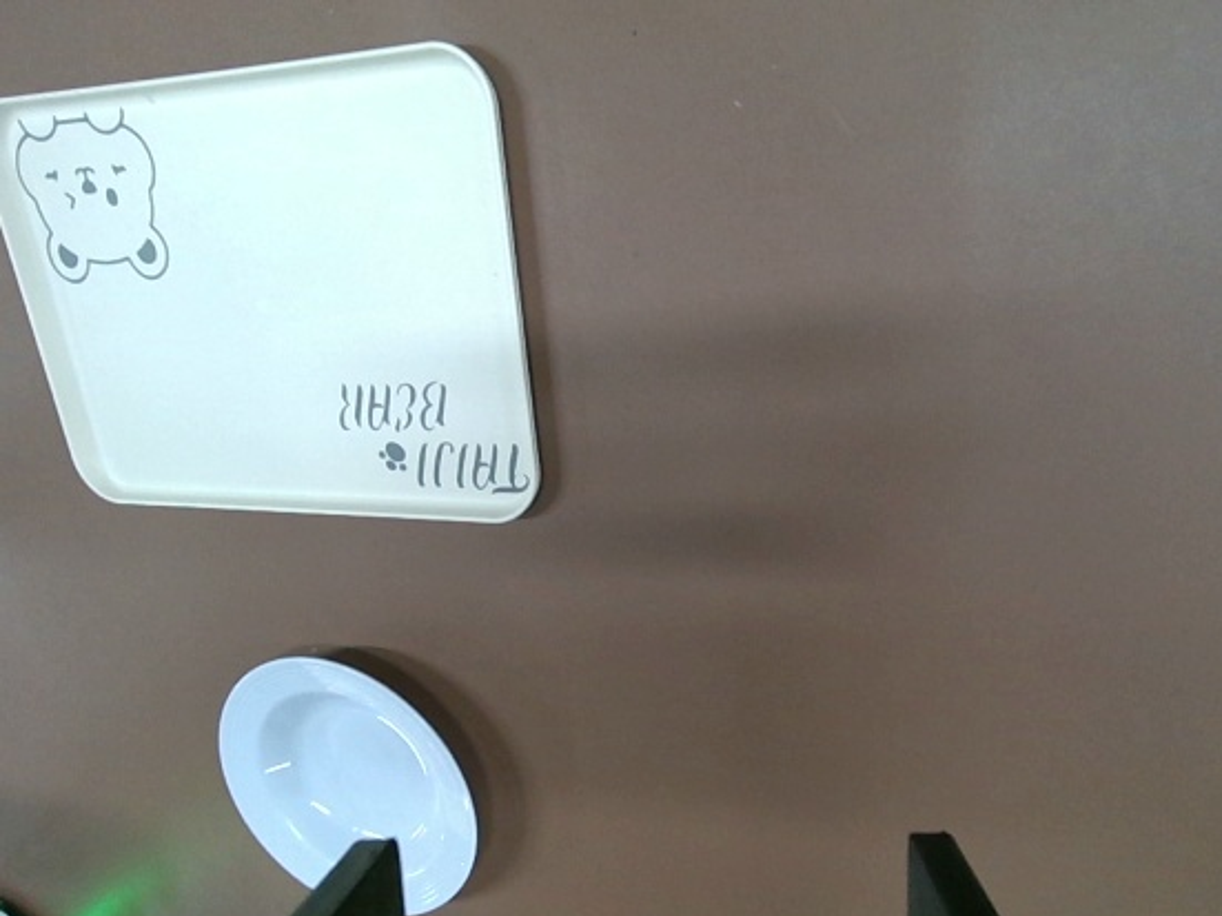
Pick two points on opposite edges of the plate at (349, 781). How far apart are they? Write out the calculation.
Real size: about 21.7 cm
Opposite edges: (241, 681), (454, 895)
Size in pixels = sqrt((454 - 241)^2 + (895 - 681)^2) = 302 px
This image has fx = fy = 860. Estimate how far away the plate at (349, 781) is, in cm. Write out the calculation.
Distance = focal length * real size / size in pixels = 860 * 21.7 / 302 = 61.8 cm
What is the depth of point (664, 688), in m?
0.546
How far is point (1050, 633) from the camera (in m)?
0.460
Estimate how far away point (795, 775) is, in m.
0.537
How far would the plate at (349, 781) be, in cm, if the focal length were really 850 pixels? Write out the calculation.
Distance = focal length * real size / size in pixels = 850 * 21.7 / 302 = 61.1 cm
